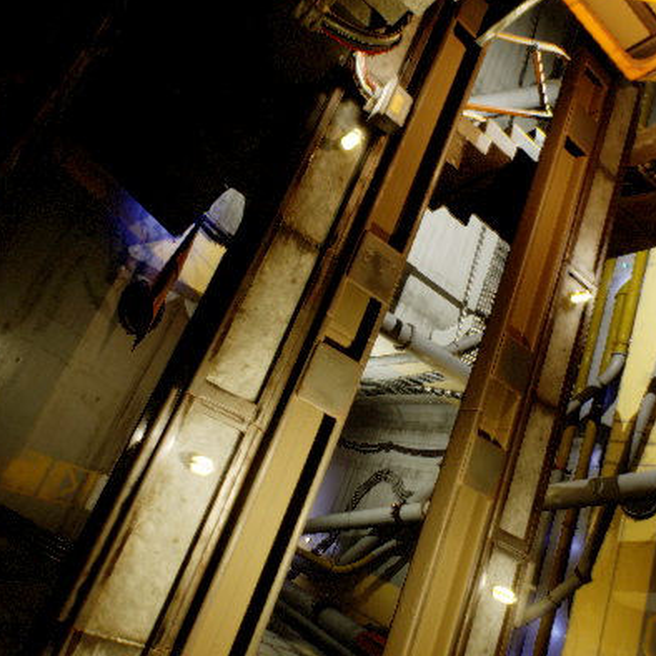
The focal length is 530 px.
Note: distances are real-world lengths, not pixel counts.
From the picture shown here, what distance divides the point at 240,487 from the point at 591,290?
4.41 metres

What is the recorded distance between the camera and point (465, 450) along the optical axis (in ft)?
15.3

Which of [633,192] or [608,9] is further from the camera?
[633,192]

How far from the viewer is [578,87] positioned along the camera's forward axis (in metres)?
6.17

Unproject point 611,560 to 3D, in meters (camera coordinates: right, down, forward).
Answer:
(5.44, 4.47, 10.05)

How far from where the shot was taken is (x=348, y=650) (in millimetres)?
12127

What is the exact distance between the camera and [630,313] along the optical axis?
12147 mm

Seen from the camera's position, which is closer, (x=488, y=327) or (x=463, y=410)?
(x=463, y=410)

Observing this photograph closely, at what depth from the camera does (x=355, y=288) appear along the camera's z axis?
4.48 m

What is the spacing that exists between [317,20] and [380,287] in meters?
1.99

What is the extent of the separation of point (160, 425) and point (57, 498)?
205 inches

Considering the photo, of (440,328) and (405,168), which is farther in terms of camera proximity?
(440,328)

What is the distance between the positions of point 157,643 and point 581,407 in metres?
12.1

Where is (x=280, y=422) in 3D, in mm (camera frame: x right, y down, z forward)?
(-341, 684, 3801)

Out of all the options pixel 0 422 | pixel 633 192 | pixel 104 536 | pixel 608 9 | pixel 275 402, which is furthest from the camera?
pixel 633 192

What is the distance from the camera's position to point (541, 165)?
5.91 m

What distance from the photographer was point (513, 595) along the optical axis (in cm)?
477

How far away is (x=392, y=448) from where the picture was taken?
1726 centimetres

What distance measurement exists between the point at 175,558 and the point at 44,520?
5.13 metres

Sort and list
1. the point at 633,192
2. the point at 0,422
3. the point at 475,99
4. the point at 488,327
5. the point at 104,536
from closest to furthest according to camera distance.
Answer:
the point at 104,536, the point at 488,327, the point at 0,422, the point at 633,192, the point at 475,99

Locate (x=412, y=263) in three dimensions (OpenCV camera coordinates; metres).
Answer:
(1.92, -1.43, 12.24)

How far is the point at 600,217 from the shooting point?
20.4ft

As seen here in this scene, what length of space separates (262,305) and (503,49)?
1416 cm
